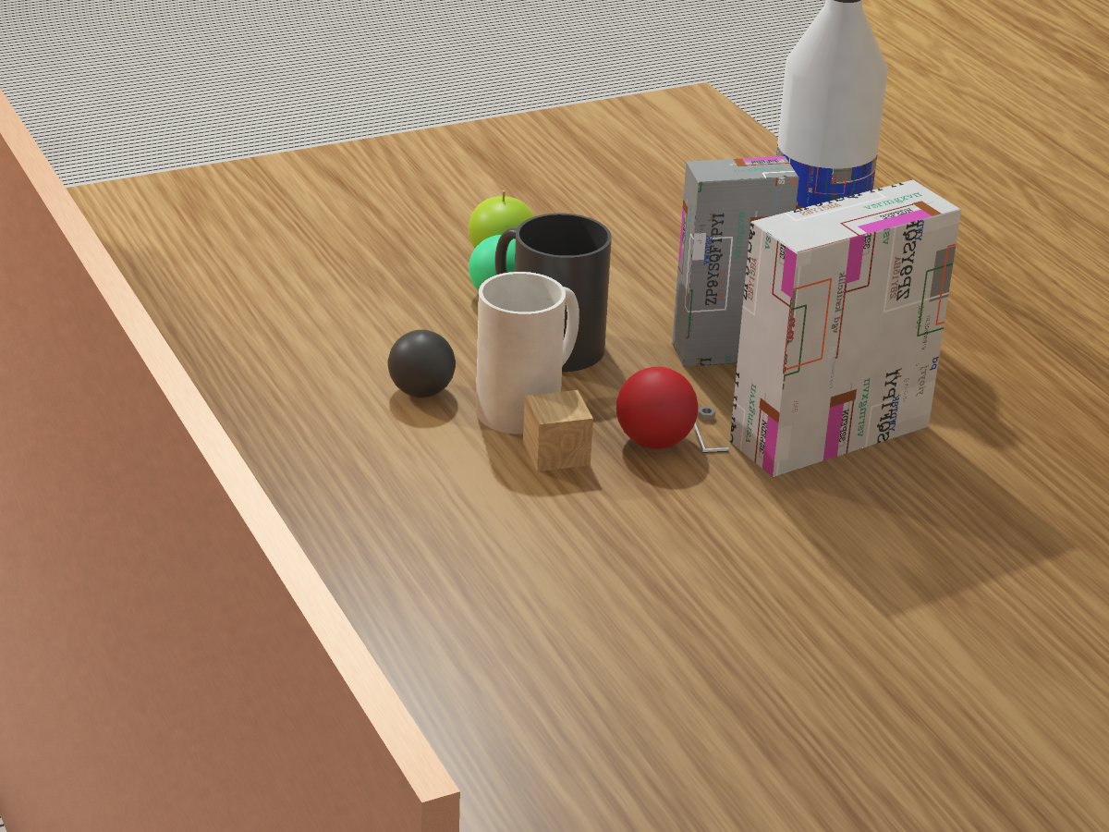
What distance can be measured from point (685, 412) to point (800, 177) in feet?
0.91

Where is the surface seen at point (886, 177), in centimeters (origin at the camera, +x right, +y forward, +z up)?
(37.1, 251.3, 26.6)

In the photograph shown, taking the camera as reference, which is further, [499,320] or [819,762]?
[499,320]

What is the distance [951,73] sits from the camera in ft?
7.74

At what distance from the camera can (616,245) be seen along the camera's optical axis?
2142 mm

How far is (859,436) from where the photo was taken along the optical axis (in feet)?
6.05

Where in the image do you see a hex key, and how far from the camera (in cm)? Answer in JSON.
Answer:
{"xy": [702, 445], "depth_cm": 184.4}

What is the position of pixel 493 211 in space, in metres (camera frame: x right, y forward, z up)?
(-0.056, 2.072, 0.188)

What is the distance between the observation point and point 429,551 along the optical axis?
5.601ft

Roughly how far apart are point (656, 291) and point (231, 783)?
788 millimetres

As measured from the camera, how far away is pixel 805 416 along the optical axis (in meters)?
1.80

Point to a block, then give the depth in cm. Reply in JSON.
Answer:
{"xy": [557, 430], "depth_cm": 179.0}

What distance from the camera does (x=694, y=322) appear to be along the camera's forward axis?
1.93 m

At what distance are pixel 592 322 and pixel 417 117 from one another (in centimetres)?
218.5

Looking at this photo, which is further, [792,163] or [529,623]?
[792,163]

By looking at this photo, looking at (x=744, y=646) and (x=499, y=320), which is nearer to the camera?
(x=744, y=646)

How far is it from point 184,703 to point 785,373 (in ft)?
1.79

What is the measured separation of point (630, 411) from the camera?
1.81 metres

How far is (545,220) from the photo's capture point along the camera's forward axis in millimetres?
1946
